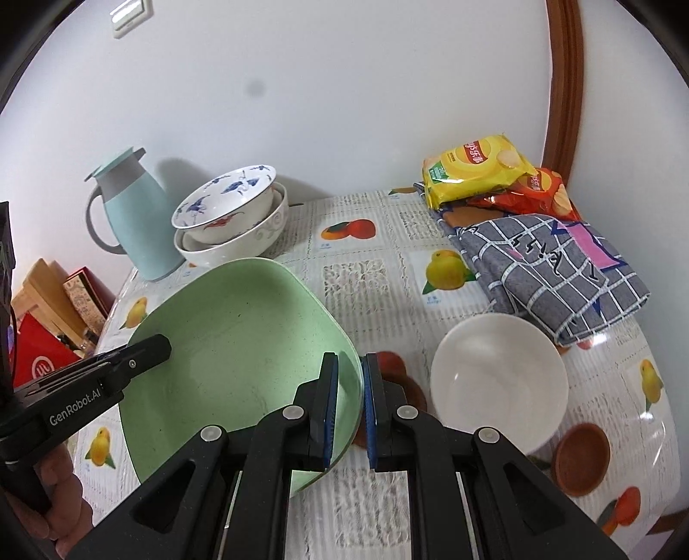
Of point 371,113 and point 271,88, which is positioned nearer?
point 271,88

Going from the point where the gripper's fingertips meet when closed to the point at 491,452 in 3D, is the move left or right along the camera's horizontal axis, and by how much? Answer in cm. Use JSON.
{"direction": "right", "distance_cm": 3.8}

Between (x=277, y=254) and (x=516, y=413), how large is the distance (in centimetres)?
36.1

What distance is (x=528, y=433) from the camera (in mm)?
154

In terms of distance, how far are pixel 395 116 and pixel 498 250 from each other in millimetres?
303

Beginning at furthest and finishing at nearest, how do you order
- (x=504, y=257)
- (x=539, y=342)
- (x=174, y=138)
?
(x=174, y=138)
(x=504, y=257)
(x=539, y=342)

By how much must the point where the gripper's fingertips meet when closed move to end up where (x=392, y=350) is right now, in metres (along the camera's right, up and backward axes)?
(0.041, -0.020, -0.131)

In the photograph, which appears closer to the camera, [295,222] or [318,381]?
[318,381]

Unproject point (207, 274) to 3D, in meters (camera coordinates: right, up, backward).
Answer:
(-0.094, 0.013, -0.156)

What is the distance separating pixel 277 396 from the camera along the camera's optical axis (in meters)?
0.140

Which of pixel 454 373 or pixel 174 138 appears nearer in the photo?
pixel 454 373

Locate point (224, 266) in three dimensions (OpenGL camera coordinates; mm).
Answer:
(-82, 18, -159)

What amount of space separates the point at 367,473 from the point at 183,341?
178 millimetres

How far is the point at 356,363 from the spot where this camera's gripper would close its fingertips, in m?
0.021

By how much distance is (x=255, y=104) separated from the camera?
339 millimetres

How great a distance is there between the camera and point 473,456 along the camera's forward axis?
0.198 feet

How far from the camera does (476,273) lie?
0.979 feet

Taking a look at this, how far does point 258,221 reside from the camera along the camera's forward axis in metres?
0.351

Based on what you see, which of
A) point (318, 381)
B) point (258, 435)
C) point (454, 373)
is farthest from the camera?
point (454, 373)

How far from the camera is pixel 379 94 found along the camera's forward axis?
0.354 m

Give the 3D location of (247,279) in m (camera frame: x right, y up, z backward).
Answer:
(-0.067, 0.009, -0.166)

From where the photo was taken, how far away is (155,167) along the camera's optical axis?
372 mm

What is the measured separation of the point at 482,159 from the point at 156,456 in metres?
0.497

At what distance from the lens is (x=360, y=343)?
270mm

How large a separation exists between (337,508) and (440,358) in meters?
0.153

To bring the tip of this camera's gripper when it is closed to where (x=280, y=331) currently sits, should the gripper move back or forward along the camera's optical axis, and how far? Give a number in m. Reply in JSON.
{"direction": "forward", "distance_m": 0.026}

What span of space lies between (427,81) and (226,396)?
0.515 meters
